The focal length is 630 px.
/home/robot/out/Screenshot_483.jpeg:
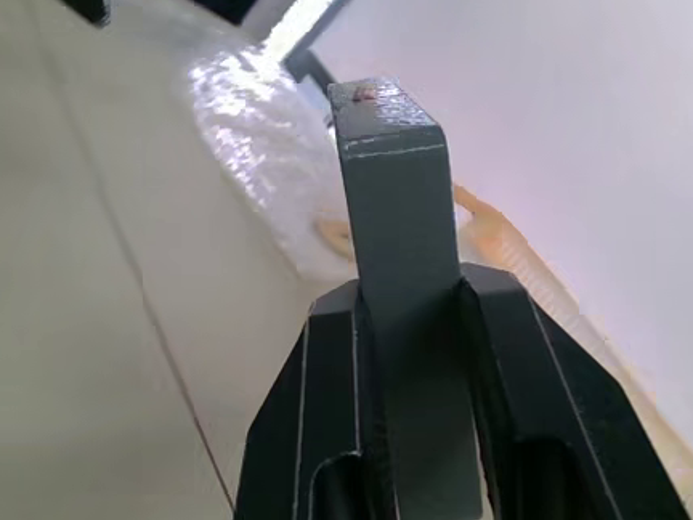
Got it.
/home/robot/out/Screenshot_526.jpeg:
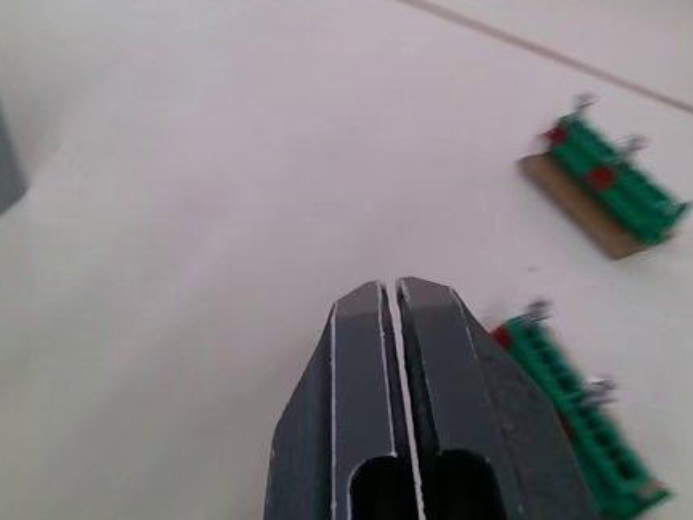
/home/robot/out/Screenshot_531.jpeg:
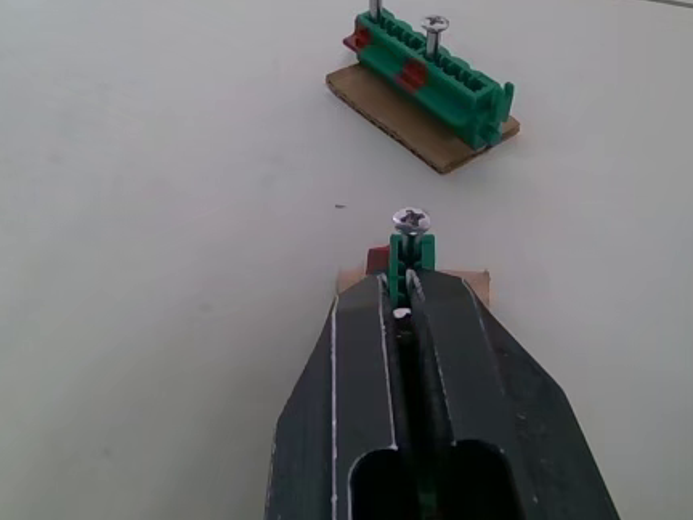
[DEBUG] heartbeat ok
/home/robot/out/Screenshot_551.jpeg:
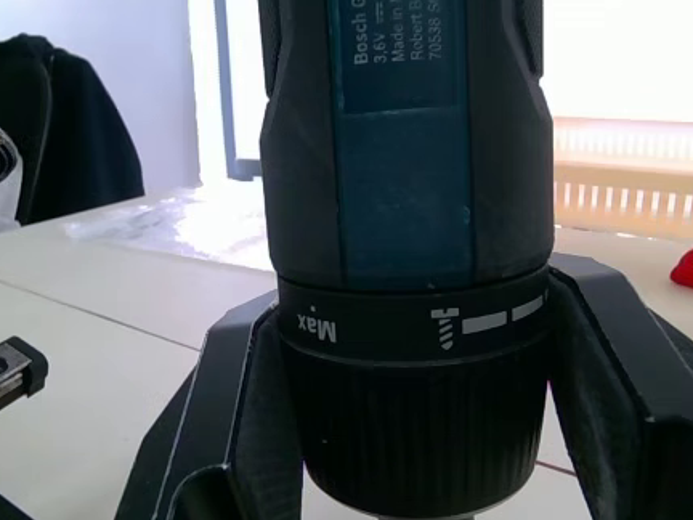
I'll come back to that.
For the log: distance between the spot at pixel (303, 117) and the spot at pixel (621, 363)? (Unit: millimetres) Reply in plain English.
It comes to 43 millimetres.
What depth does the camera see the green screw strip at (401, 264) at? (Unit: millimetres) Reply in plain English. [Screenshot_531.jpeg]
Maybe 109 millimetres.
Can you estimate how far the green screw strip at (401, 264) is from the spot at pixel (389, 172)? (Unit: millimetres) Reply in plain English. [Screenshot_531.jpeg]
Looks like 36 millimetres.
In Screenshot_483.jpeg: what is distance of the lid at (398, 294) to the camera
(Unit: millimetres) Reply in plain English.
Somewhere near 90 millimetres.
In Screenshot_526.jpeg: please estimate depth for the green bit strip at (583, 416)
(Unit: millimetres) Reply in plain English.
The camera is 124 millimetres from the green bit strip at (583, 416).
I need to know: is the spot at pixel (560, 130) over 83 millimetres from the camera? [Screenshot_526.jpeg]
yes
